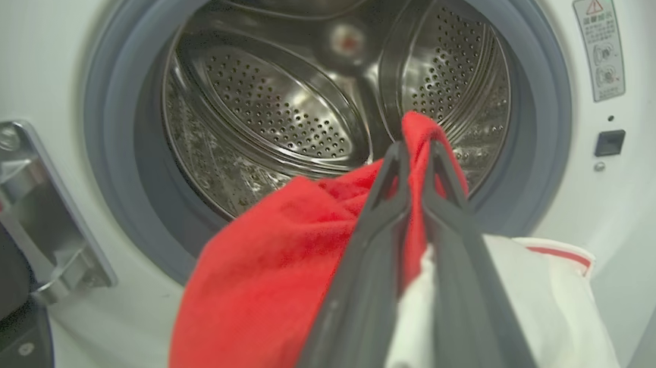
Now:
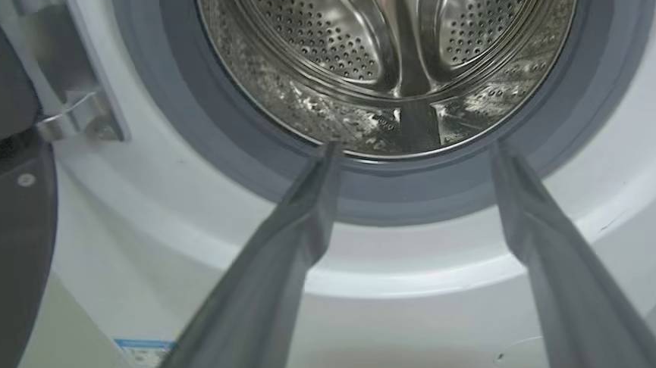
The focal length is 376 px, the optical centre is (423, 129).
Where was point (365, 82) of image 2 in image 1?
[338, 160]
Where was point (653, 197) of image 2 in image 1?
[607, 259]
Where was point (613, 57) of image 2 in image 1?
[545, 152]
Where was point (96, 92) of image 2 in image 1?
[83, 249]
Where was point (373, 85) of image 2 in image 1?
[346, 161]
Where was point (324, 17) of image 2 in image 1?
[292, 105]
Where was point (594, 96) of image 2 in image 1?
[536, 183]
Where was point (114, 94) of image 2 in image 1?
[99, 246]
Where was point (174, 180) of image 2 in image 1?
[162, 312]
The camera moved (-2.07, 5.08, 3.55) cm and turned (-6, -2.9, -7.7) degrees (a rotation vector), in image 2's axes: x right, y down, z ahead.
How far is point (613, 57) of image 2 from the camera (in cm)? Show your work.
Match in image 1: (545, 152)
Lens distortion: small
With the camera's turn undone = (545, 152) rotated by (6, 2.9, 7.7) degrees = (564, 130)
Parallax in y = 130 − 57 = 73 px
Pixels from centre = 130 − 129 = 1 px
Depth = (focal length × move down − pixels from centre × move ahead) / parallax = (376 × 5.08 − 1 × 3.55) / 73 = (1910.08 − 3.55) / 73 = 1906.53 / 73 = 26.1 cm
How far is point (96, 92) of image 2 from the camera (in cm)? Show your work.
Match in image 1: (83, 249)
Lens distortion: too large to triangulate
Estimated depth ≈ 24.6 cm
